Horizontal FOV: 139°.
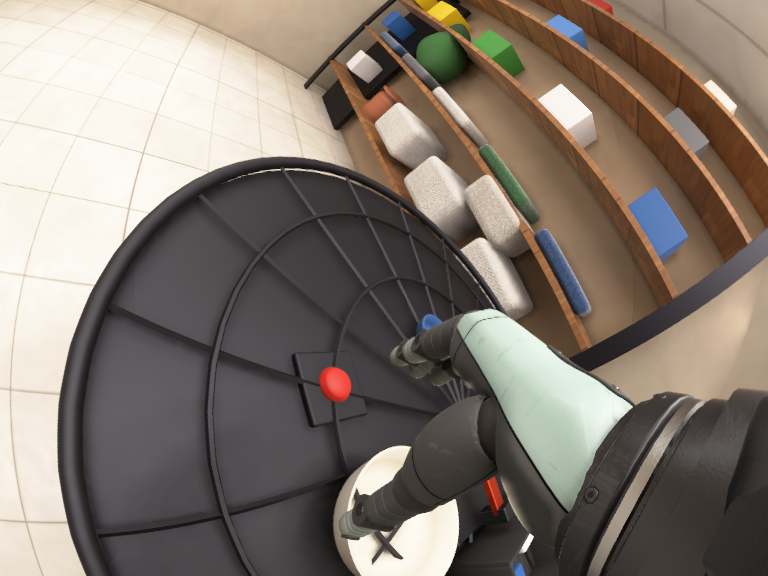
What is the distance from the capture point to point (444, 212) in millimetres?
1754

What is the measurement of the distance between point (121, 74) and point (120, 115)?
19.45 inches

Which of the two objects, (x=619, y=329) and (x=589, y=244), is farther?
(x=589, y=244)

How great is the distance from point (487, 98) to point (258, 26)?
268.0cm

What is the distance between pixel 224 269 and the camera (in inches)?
15.15

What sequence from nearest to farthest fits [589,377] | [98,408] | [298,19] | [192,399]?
[589,377], [98,408], [192,399], [298,19]

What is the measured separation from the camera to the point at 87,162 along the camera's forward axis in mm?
916

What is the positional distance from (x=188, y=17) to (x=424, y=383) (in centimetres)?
403.2

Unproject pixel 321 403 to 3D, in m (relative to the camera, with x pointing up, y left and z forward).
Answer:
(-0.147, 0.079, 0.379)

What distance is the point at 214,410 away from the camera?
285mm

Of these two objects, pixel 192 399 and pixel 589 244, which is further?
pixel 589 244

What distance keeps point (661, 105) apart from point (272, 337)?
2419 mm

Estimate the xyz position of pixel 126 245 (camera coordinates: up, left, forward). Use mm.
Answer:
(46, 278, 261)

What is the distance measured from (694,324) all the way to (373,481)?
6.249ft

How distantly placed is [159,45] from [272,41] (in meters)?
1.554

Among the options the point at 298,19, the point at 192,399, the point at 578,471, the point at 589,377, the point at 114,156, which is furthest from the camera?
the point at 298,19

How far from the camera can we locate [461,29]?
6.554ft

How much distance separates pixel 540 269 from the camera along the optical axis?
68.99 inches

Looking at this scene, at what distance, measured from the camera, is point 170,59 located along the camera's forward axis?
5.316ft

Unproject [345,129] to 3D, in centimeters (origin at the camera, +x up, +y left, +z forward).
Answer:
(171.9, 41.8, 313.0)

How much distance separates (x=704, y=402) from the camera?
0.044 metres

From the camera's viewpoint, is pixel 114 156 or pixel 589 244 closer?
pixel 114 156

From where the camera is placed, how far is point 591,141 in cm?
154.6
